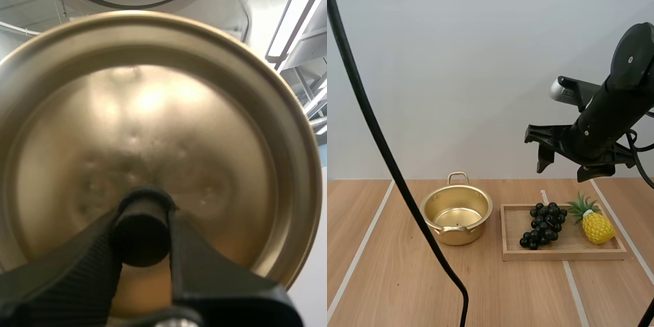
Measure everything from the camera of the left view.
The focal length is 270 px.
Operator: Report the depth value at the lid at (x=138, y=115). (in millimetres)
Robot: Around 144 millimetres.
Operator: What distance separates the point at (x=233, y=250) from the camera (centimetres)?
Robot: I'd estimate 14.9 centimetres.
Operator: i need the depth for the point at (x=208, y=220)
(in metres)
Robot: It's roughly 0.148 metres from the lens.
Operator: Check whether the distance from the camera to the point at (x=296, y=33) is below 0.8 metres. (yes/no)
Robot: No
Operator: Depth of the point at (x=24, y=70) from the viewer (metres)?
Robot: It's 0.135 metres away.
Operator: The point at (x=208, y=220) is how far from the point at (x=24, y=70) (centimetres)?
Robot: Approximately 12.4 centimetres.
